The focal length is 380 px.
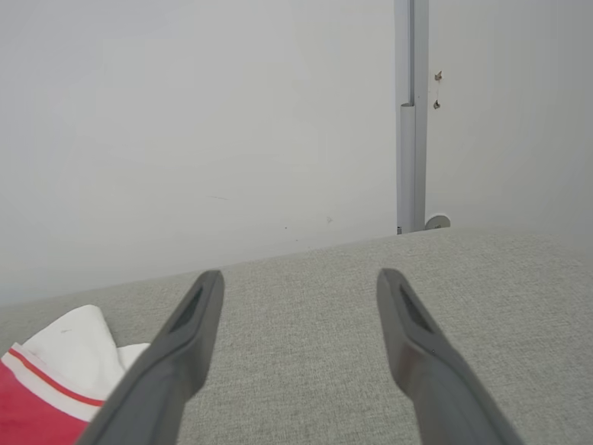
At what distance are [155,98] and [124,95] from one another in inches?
1.40

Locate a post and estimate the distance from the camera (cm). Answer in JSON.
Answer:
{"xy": [412, 94], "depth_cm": 55.9}

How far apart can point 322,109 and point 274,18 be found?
123 millimetres

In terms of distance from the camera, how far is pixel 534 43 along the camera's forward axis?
0.550m

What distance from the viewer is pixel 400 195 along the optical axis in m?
0.565

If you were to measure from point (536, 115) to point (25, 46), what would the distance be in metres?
0.715

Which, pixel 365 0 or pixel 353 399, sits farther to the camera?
pixel 365 0

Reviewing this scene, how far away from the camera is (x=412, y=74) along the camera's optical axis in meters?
0.547

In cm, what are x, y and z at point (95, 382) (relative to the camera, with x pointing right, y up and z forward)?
(-13.5, -10.8, 25.2)

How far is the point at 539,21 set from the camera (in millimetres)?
539

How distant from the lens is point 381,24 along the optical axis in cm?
45.8

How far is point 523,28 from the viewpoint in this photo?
54.0cm

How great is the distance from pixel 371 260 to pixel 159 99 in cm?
31.7

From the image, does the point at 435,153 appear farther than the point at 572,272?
Yes

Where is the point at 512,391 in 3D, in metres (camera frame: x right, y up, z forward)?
(0.124, -0.097, 0.219)

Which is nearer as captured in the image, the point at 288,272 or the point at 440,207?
the point at 288,272

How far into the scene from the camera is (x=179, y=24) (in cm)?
42.6

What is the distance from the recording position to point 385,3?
44.9cm
